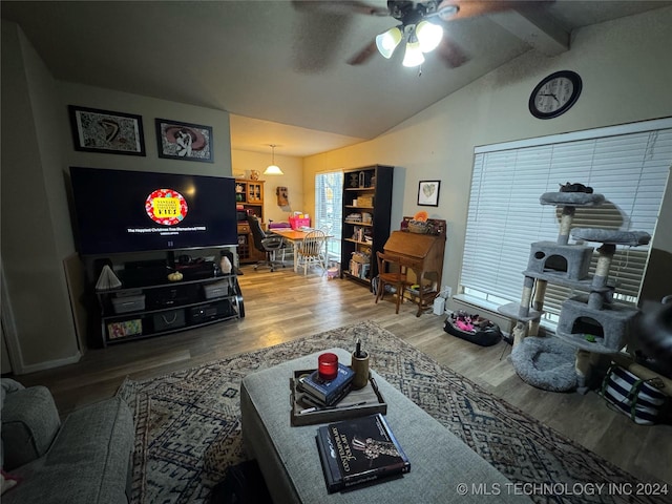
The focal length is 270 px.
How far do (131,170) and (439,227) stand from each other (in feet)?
10.7

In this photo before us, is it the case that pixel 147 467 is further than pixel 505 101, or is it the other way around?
pixel 505 101

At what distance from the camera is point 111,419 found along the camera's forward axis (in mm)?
1082

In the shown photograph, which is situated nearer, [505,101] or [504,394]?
[504,394]

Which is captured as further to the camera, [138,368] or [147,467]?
[138,368]

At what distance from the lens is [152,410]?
1672mm

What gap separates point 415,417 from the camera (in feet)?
3.79

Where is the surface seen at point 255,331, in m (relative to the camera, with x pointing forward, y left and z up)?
(2.68, 0.81, -0.80)

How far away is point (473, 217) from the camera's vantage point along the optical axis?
2.92m

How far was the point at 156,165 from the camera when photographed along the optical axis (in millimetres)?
2699

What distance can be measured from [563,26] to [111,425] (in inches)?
146

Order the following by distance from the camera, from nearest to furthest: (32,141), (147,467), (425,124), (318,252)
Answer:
(147,467), (32,141), (425,124), (318,252)

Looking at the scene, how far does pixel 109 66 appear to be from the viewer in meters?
2.14

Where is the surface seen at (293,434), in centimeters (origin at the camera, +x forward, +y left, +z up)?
(105, 17, -72)

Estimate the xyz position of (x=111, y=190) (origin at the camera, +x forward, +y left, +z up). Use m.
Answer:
(2.34, 1.97, 0.54)

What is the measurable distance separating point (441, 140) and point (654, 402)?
109 inches

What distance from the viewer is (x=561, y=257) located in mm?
2121

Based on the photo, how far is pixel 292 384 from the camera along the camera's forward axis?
1292 mm

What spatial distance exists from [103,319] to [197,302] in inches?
29.1

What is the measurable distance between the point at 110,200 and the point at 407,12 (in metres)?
2.71

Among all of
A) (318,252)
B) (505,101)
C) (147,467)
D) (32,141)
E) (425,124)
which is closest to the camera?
(147,467)

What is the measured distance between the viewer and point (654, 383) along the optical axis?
1.62 metres

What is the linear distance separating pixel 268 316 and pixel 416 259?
71.3 inches
